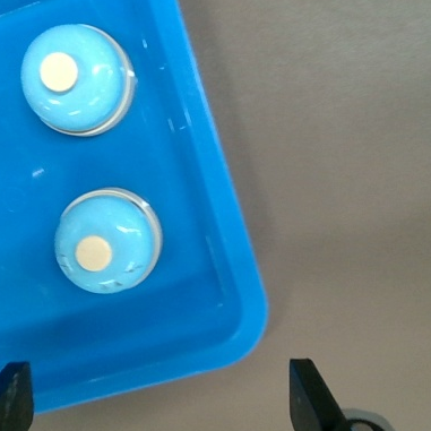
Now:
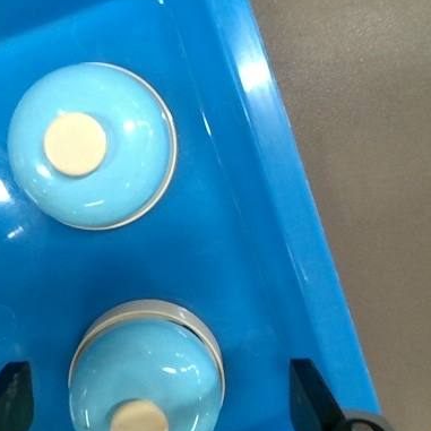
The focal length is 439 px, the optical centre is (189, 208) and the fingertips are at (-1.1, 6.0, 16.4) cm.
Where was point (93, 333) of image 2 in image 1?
[74, 204]
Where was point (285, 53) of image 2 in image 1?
[209, 20]
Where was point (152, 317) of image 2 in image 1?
[113, 195]
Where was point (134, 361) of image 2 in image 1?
[94, 215]
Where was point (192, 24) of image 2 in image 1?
out of view
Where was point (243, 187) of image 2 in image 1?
[174, 111]
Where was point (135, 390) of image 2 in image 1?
[93, 231]
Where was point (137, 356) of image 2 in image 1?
[96, 212]
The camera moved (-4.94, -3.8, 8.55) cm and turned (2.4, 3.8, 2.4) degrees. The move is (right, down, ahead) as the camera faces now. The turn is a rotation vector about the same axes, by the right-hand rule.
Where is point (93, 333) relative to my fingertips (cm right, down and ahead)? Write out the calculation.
Match in image 1: (74, 204)
Lens distortion: small
With the camera's turn undone = (74, 204) rotated by (-2.4, -3.8, -2.4) degrees = (43, 228)
Parallax in y = 228 - 333 = -105 px
Pixels from centre = 228 - 208 = 20 px
Depth = (focal length · move down - pixels from centre · move ahead) / parallax = (439 · (-3.8) - 20 · 8.55) / (-105) = (-1668.2 - 171) / (-105) = -1839.2 / (-105) = 17.5 cm
Right of the camera = (x - centre x) · depth / focal length = (93 - 189) · 17.5 / 439 = -3.8 cm
Down from the camera = (y - centre y) · depth / focal length = (333 - 208) · 17.5 / 439 = 5.0 cm
From the fingertips = (right, down, depth) - fingertips = (-3.8, 5.0, 17.5) - (-1.1, 6.0, 16.4) = (-2.7, -1.0, 1.1) cm
Would the fingertips close on that exact spot? maybe
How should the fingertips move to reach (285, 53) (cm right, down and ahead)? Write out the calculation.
Match in image 1: (209, 20)
Lens distortion: small
With the camera's turn undone = (209, 20) rotated by (-2.4, -3.8, -2.4) degrees = (172, 41)
Parallax in x = 172 - 285 = -113 px
Pixels from centre = 172 - 189 = -17 px
Depth = (focal length · move right - pixels from centre · move ahead) / parallax = (439 · (-4.94) - (-17) · 8.55) / (-113) = (-2168.66 - (-145.35)) / (-113) = -2023.31 / (-113) = 17.9 cm
Right of the camera = (x - centre x) · depth / focal length = (285 - 189) · 17.9 / 439 = 3.9 cm
Down from the camera = (y - centre y) · depth / focal length = (53 - 208) · 17.9 / 439 = -6.3 cm
From the fingertips = (right, down, depth) - fingertips = (3.9, -6.3, 17.9) - (-1.1, 6.0, 16.4) = (5.0, -12.3, 1.5) cm
Would the fingertips close on that exact spot? no
